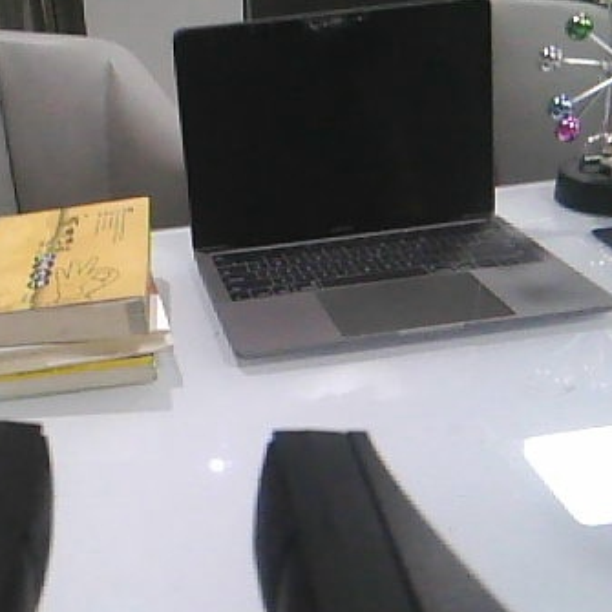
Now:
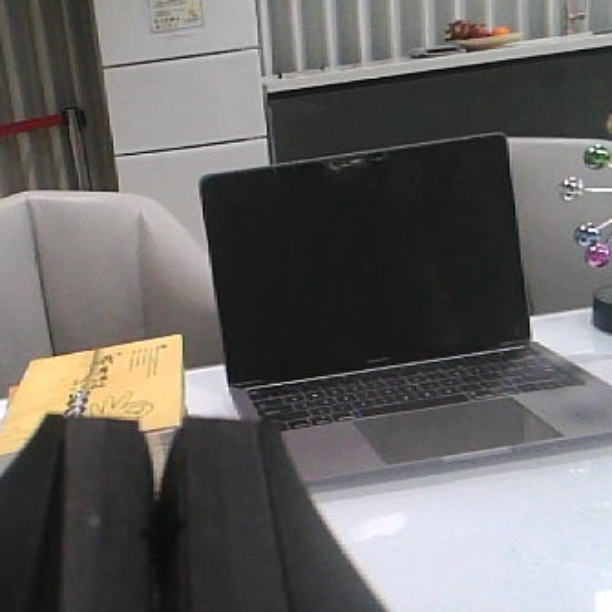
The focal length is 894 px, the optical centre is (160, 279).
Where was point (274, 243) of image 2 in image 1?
[247, 107]
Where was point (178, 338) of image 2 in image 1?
[145, 201]
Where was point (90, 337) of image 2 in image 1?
[55, 189]
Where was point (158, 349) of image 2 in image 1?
[125, 213]
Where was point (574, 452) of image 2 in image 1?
[524, 329]
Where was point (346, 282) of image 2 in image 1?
[316, 149]
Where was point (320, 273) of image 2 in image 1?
[291, 139]
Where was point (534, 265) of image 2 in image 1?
[503, 132]
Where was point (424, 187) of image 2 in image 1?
[403, 53]
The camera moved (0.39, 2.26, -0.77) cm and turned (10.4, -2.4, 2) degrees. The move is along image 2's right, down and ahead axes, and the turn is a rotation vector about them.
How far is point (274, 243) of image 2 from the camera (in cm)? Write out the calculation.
In image 1: (247, 107)
Lens distortion: small
Corrected for the turn = (247, 107) rotated by (-10.4, 2.4, -2) degrees = (280, 267)
Disparity in y = 267 − 243 = 24 px
Pixels from centre = 267 − 279 = -12 px
Depth = (focal length × move down − pixels from centre × move ahead) / disparity = (894 × 2.26 − (-12) × (-0.77)) / 24 = (2020.44 − 9.24) / 24 = 2011.2 / 24 = 83.8 cm
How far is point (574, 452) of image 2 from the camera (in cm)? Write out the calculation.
In image 1: (524, 329)
Lens distortion: small
Corrected for the turn = (524, 329) rotated by (-10.4, 2.4, -2) degrees = (583, 484)
Disparity in y = 484 − 452 = 32 px
Pixels from centre = 484 − 279 = 205 px
Depth = (focal length × move down − pixels from centre × move ahead) / disparity = (894 × 2.26 − 205 × (-0.77)) / 32 = (2020.44 − (-157.85)) / 32 = 2178.29 / 32 = 68.1 cm
